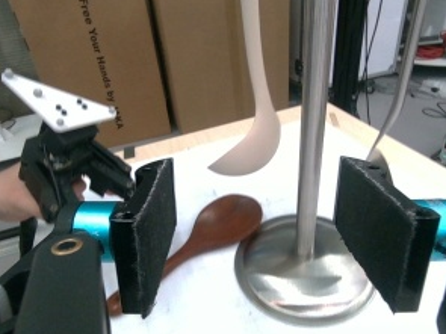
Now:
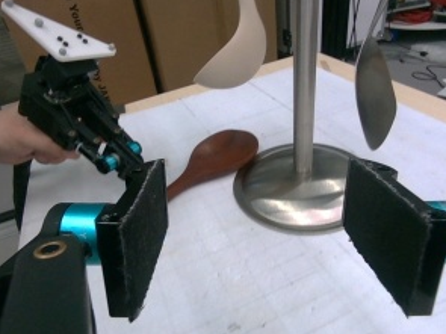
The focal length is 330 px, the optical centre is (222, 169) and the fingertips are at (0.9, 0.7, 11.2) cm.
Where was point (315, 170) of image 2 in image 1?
[317, 248]
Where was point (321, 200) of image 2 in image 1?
[322, 283]
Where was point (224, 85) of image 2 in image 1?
[237, 174]
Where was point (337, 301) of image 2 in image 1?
out of view
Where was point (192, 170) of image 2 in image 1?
[195, 239]
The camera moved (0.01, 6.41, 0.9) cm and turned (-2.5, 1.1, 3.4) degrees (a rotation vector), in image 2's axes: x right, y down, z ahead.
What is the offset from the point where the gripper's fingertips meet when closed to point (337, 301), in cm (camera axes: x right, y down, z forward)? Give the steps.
Match in image 1: out of view, so can't triangulate
Depth ~ 23.8 cm
Right of the camera = (x - centre x) * depth / focal length = (337 - 222) * 23.8 / 330 = 8.3 cm
Down from the camera = (y - centre y) * depth / focal length = (301 - 169) * 23.8 / 330 = 9.5 cm
Offset = (right, down, depth) - fingertips = (8.3, 9.5, 23.8) - (0.9, 0.7, 11.2) = (7.4, 8.8, 12.6) cm
Is that point where the fingertips would close? no
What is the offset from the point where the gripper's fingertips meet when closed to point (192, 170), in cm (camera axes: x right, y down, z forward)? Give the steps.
Match in image 1: (195, 239)
Lens distortion: small
Corrected for the turn = (195, 239) rotated by (2.5, -1.1, -3.4) degrees = (193, 226)
Shift in y = 226 - 170 = 56 px
Pixels from centre = 226 - 169 = 57 px
Depth = (focal length * move down - pixels from centre * move ahead) / shift = (330 * 6.41 - 57 * 0.9) / 56 = (2115.3 - 51.3) / 56 = 2064 / 56 = 36.9 cm
Right of the camera = (x - centre x) * depth / focal length = (192 - 222) * 36.9 / 330 = -3.4 cm
Down from the camera = (y - centre y) * depth / focal length = (170 - 169) * 36.9 / 330 = 0.1 cm
Offset = (right, down, depth) - fingertips = (-3.4, 0.1, 36.9) - (0.9, 0.7, 11.2) = (-4.3, -0.6, 25.7) cm
Is that point where the fingertips would close? no
